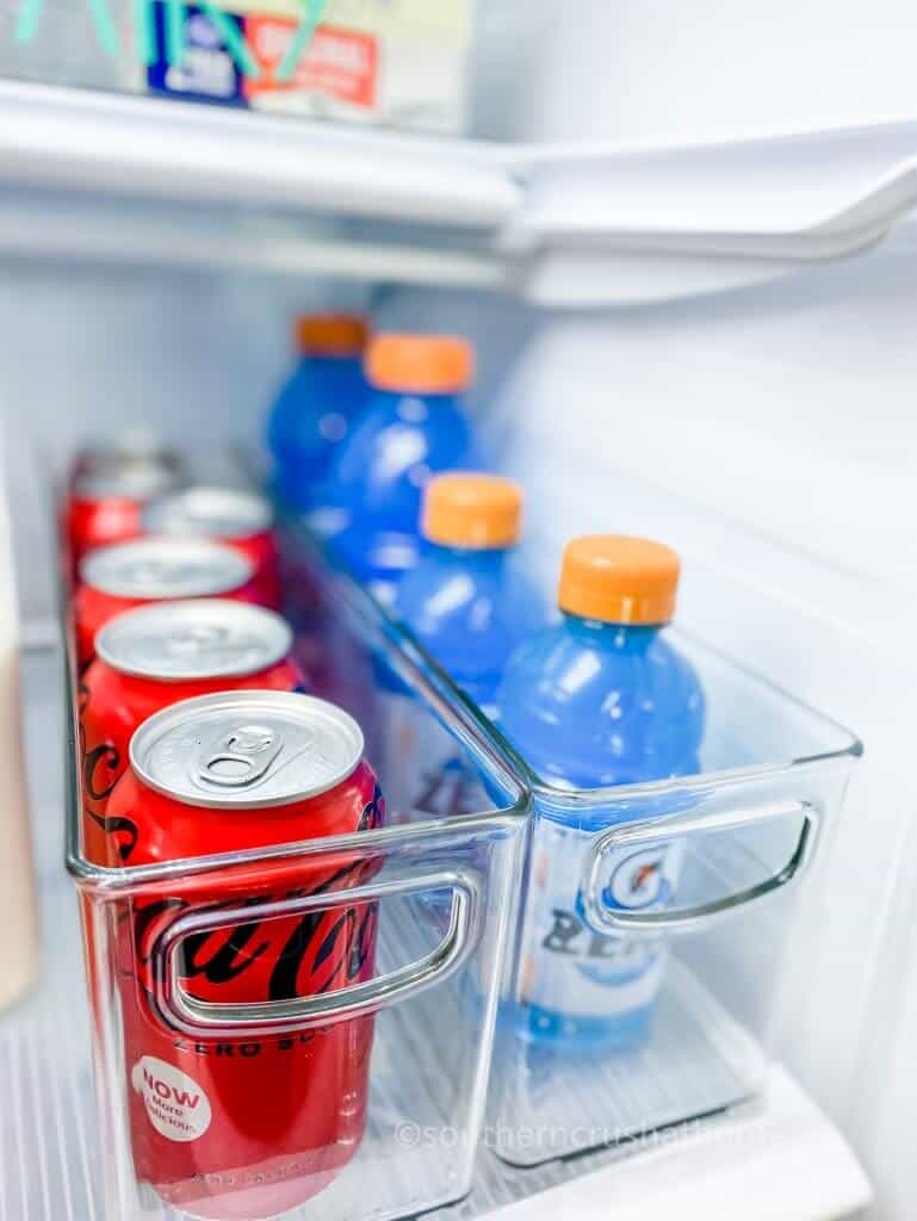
Distance of the gatorade bottle at pixel 596,744 from the lens, in m? Number only.
=> 0.434
Figure out the length of the silver can lid at pixel 246,750. (in m) Number only.
=> 0.062
Give an estimate of the overall length of the bin handle at pixel 318,1003. (in m) Number only.
=> 0.084
